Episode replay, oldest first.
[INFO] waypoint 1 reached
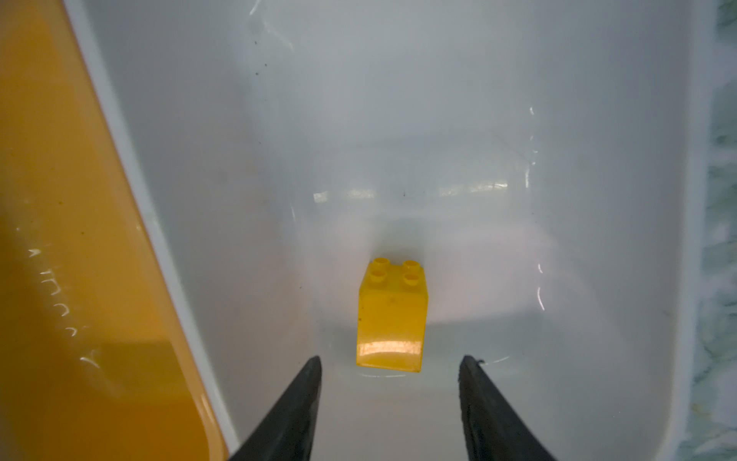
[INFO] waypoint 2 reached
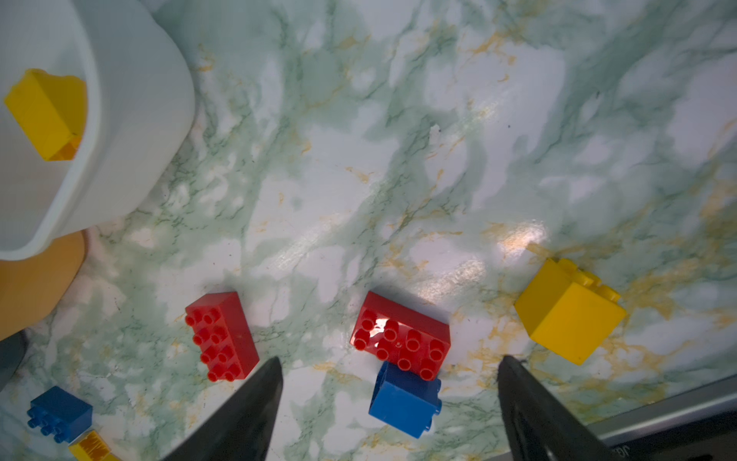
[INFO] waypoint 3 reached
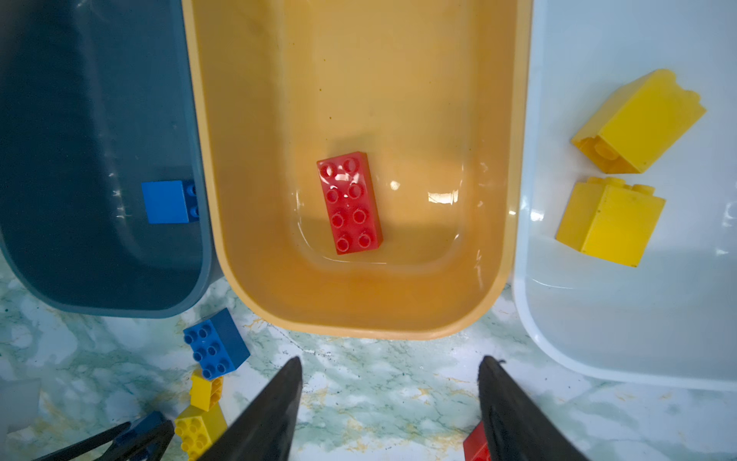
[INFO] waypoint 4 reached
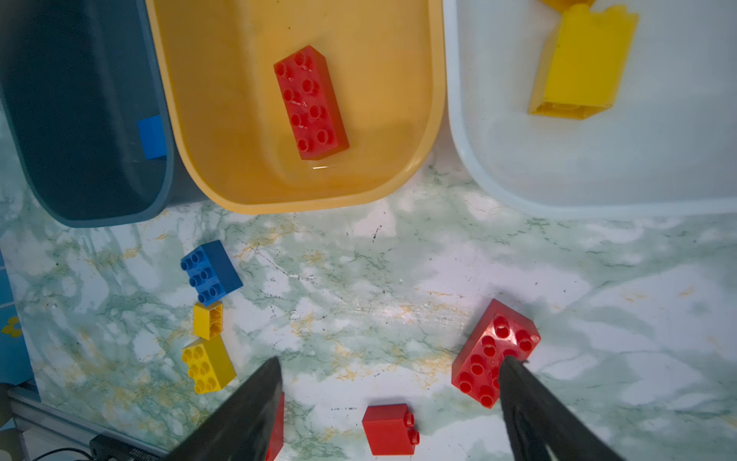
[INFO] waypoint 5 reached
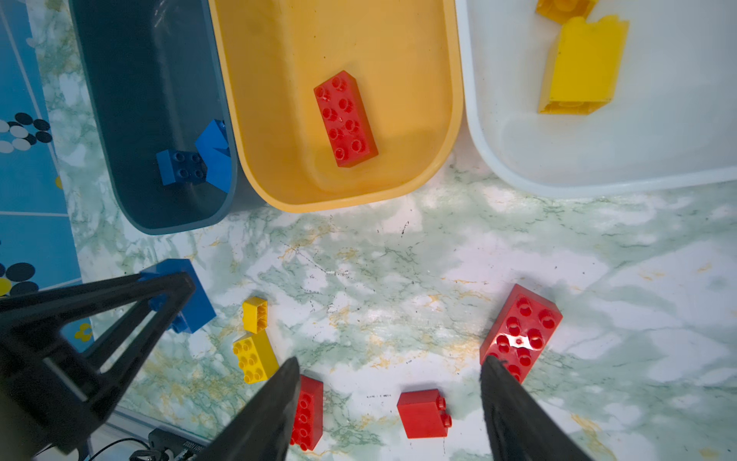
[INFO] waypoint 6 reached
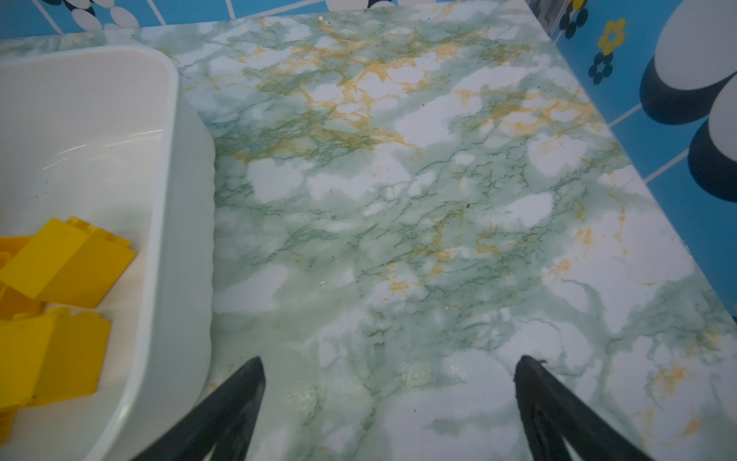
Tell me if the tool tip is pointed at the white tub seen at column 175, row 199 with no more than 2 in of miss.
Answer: No.
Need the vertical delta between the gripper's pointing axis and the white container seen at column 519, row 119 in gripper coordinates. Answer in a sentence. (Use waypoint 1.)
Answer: Measured in the wrist cam image, the white container seen at column 519, row 119's vertical distance from the end effector's aim line is 2.9 in up.
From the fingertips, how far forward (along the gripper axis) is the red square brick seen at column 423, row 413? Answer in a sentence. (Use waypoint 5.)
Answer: The approach depth from the fingertips to the red square brick seen at column 423, row 413 is about 2.8 in.
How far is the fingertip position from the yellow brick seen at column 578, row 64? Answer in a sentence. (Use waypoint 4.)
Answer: The straight-line distance between the gripper tips and the yellow brick seen at column 578, row 64 is 6.2 in.
